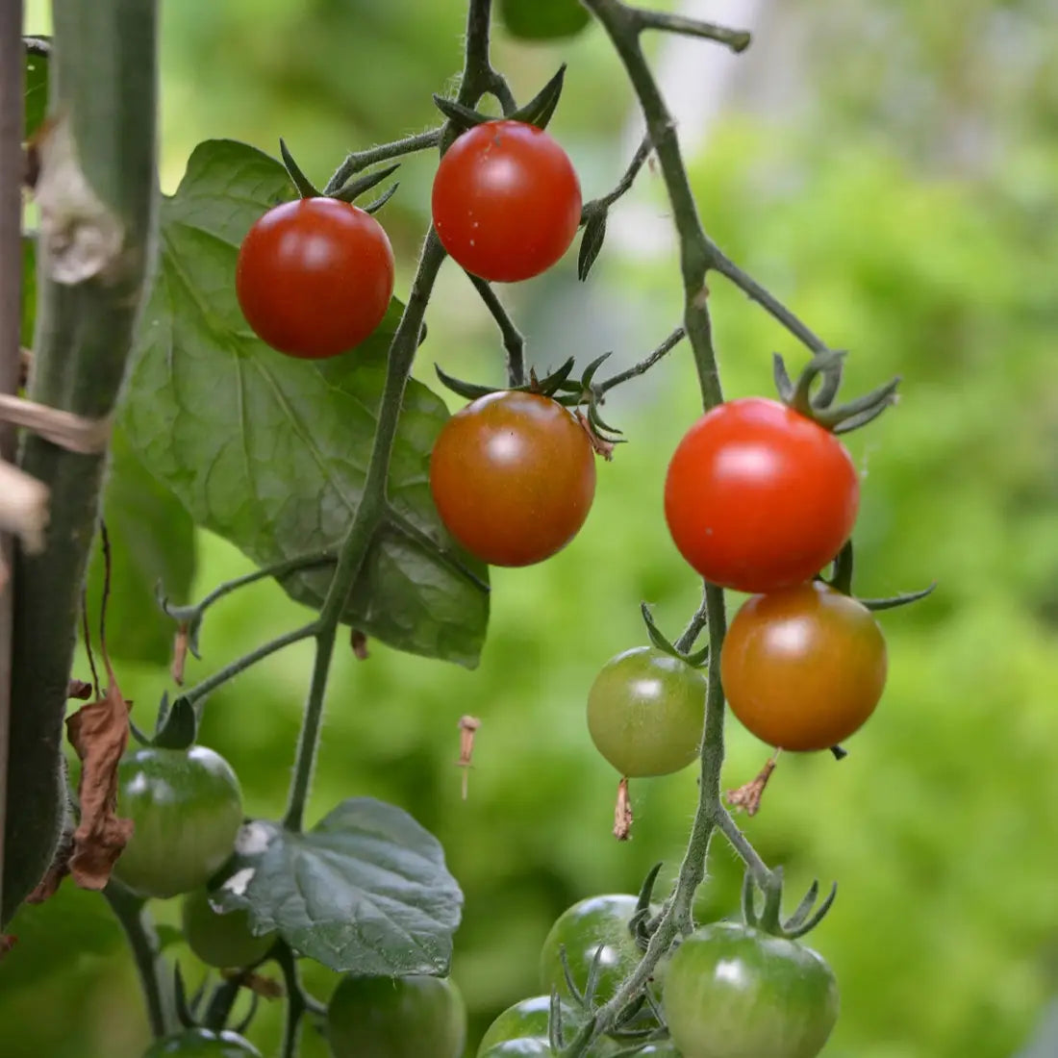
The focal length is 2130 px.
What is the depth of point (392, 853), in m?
0.366
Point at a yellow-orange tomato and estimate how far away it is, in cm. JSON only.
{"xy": [512, 477], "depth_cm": 31.9}
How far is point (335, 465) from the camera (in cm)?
37.4
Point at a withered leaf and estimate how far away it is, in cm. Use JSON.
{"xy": [98, 787], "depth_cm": 30.1}
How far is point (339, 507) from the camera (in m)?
0.375
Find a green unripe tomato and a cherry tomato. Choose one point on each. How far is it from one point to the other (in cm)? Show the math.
Green unripe tomato: pixel (176, 818), depth ≈ 33.6 cm
Cherry tomato: pixel (760, 496), depth ≈ 27.4 cm
Gap across the image ≈ 9.9 cm
Depth gap = 33.6 − 27.4 = 6.2 cm
Total distance = √(gap across the image² + depth gap²) = √(9.9² + 6.2²) = 11.7 cm
